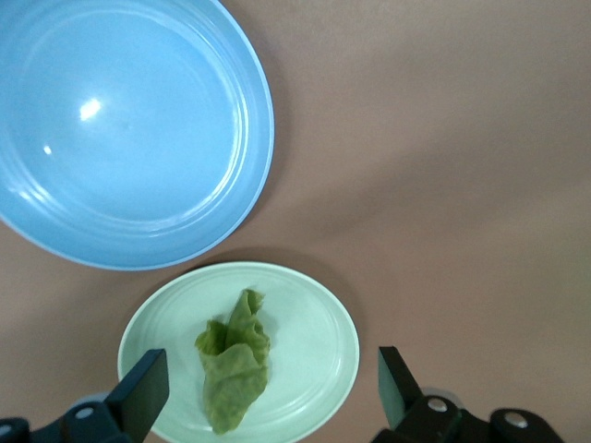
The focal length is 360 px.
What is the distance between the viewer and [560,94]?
0.913 feet

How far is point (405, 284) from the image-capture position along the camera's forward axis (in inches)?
12.50

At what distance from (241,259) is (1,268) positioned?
0.601ft

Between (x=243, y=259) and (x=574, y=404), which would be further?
(x=574, y=404)

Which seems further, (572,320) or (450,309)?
(572,320)

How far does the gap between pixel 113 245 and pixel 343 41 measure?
220 mm

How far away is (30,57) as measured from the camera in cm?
22.3

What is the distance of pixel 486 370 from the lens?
36.3 centimetres

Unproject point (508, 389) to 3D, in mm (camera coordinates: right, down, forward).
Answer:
(224, 176, 376)

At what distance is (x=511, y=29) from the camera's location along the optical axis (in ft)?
0.848

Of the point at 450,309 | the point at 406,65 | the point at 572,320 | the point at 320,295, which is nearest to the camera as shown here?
the point at 406,65

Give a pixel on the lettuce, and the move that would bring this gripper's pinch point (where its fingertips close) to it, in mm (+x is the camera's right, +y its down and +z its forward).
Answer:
[236, 360], offset (-37, 49, 118)

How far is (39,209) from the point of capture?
246 millimetres

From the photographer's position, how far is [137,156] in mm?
252

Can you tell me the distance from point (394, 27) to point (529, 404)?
0.409m

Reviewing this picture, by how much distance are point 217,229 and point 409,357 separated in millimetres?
226

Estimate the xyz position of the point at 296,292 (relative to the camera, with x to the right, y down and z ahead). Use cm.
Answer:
(-0.1, 5.7, 29.4)

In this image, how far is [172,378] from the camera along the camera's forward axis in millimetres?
311
